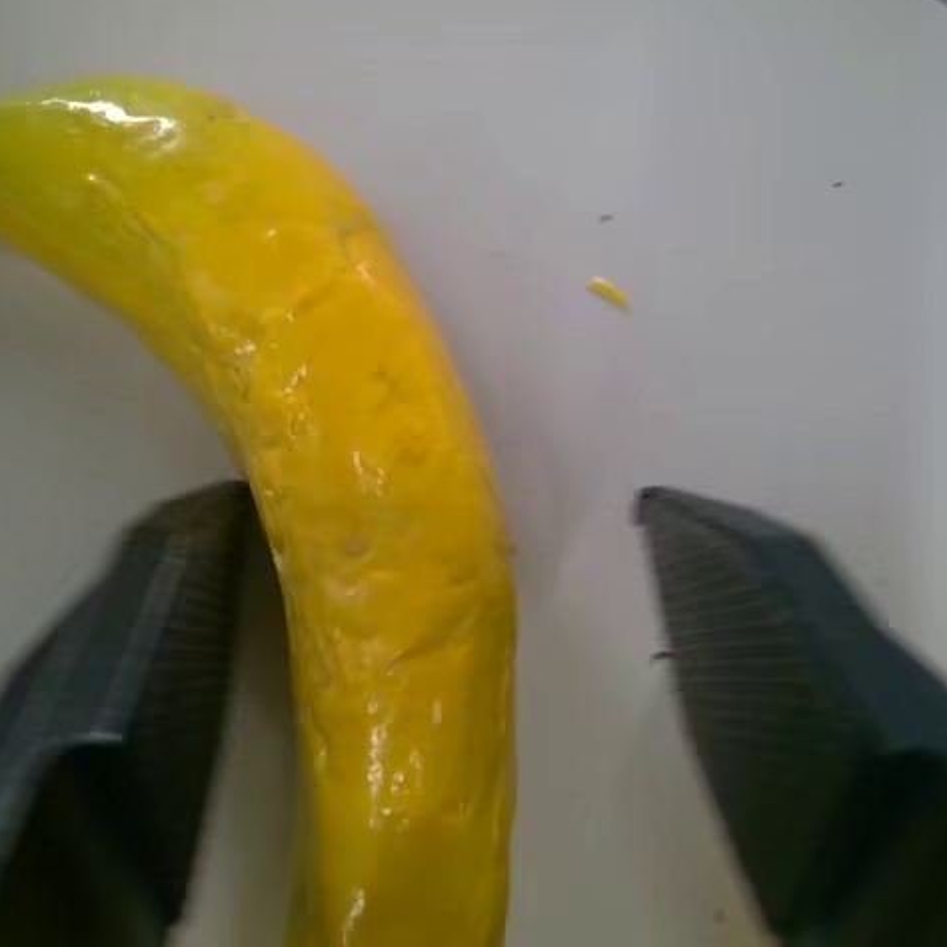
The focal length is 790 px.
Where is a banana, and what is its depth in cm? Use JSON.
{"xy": [356, 528], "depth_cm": 7.3}
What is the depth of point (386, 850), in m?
0.07
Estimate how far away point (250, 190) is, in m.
0.08
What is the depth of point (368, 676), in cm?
7.1
